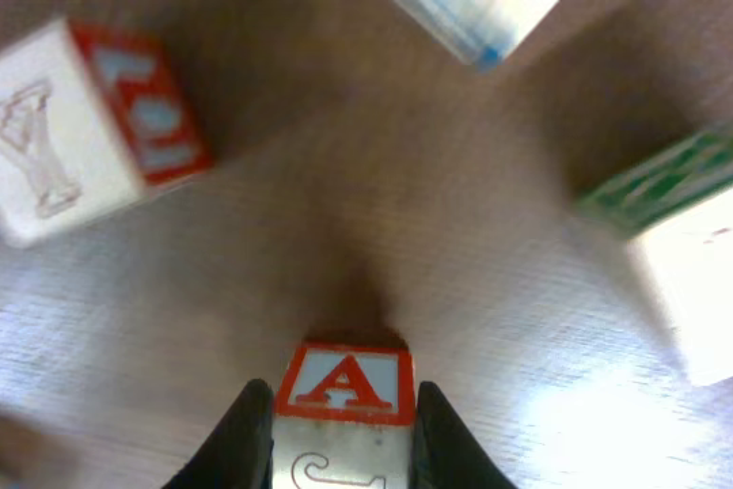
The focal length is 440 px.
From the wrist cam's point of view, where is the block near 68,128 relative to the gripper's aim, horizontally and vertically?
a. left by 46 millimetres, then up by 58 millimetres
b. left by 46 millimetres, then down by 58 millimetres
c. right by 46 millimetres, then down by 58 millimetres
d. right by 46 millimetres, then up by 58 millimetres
a.
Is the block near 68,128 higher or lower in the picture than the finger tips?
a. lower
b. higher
b.
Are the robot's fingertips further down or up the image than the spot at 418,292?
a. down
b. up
a.
